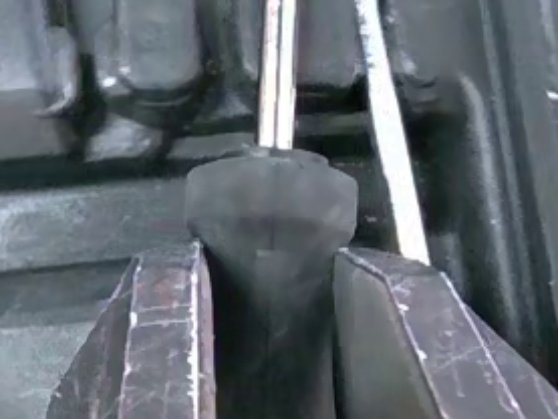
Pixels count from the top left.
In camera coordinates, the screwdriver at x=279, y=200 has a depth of 9.3 centimeters.
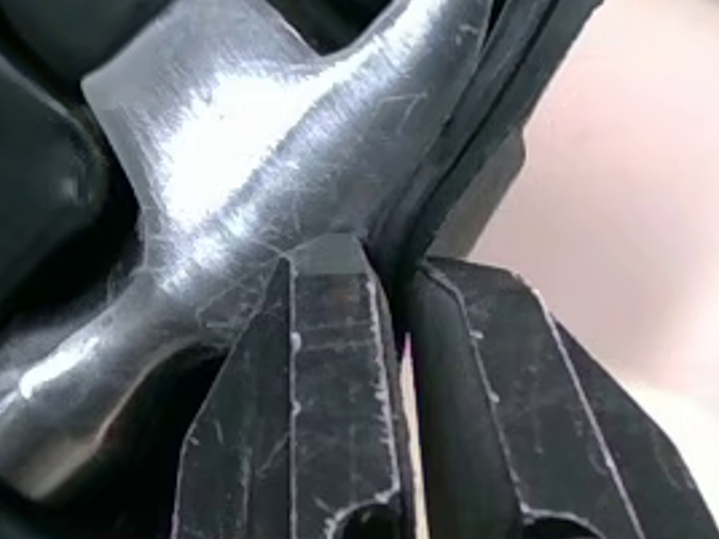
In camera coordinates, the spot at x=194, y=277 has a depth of 9.5 centimeters.
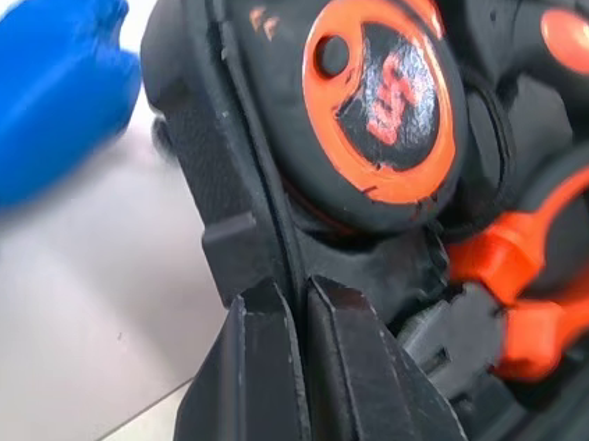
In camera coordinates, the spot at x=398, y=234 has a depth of 11.8 centimeters.
